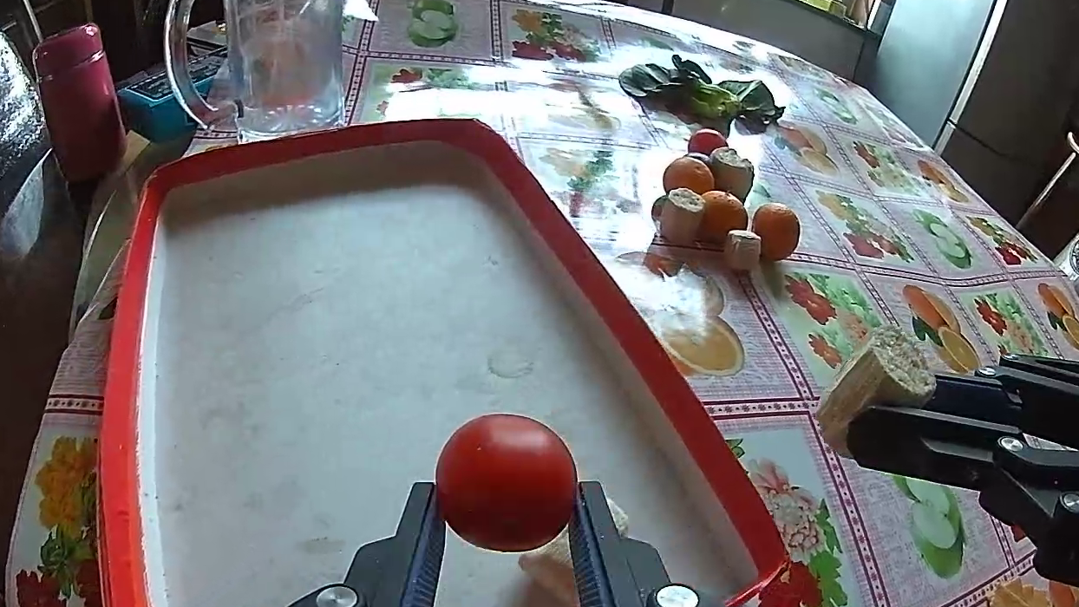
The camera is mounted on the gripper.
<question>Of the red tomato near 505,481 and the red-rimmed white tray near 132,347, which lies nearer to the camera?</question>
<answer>The red tomato</answer>
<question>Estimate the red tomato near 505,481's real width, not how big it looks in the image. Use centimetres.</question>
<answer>3.0 centimetres</answer>
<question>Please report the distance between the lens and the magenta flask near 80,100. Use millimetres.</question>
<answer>292 millimetres</answer>
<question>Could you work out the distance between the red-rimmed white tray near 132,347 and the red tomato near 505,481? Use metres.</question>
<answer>0.173 metres</answer>
